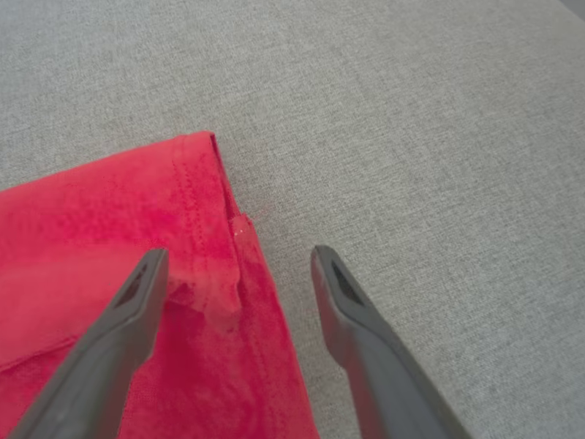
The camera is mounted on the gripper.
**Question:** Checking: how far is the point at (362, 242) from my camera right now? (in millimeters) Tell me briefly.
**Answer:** Looking through the camera, the point at (362, 242) is about 156 mm away.

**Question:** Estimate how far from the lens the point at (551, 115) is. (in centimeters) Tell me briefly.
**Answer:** The point at (551, 115) is at a depth of 19.2 cm.

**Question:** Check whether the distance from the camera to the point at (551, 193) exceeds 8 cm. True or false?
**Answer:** true

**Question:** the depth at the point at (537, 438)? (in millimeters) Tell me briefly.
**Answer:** The point at (537, 438) appears at a camera distance of 126 mm.

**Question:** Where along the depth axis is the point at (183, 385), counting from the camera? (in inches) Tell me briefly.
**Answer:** The point at (183, 385) sits 4.8 in from the camera.

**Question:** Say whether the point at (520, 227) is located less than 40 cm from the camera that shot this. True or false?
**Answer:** true

